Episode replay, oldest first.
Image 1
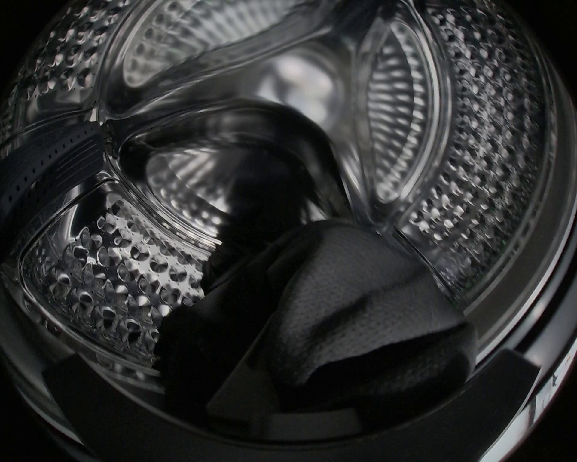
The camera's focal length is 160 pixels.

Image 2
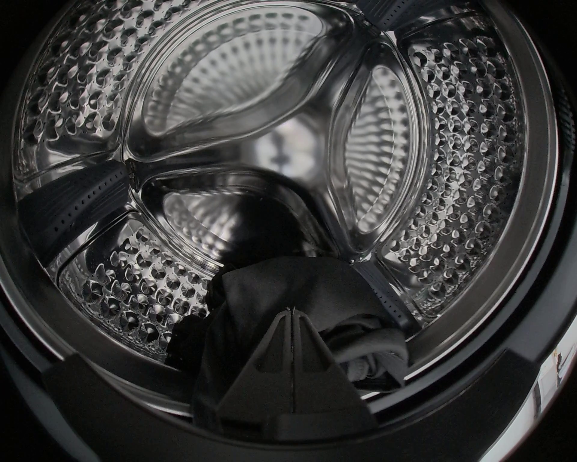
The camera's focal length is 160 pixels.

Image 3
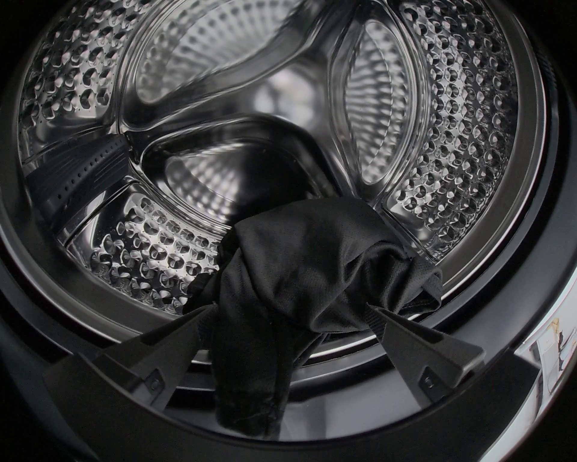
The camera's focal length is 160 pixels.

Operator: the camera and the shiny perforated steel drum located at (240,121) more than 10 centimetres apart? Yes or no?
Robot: yes
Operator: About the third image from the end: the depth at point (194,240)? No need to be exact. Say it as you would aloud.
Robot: twenty-two centimetres
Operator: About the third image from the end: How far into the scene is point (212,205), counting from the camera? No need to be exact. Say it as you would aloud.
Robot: twenty centimetres
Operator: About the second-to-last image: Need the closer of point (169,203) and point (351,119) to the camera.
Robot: point (351,119)
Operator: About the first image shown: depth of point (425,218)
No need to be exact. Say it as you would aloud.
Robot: nineteen centimetres
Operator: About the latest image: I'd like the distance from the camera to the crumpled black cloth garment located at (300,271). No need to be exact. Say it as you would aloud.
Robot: eleven centimetres
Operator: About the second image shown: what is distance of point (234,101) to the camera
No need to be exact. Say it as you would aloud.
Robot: fourteen centimetres
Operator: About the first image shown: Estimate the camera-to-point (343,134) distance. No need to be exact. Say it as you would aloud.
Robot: fourteen centimetres
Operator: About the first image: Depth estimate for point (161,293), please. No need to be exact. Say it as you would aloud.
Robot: thirteen centimetres
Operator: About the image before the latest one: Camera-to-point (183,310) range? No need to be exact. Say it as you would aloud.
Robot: seventeen centimetres
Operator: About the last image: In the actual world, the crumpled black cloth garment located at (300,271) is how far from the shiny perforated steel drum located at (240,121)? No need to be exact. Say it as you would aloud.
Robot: eighteen centimetres
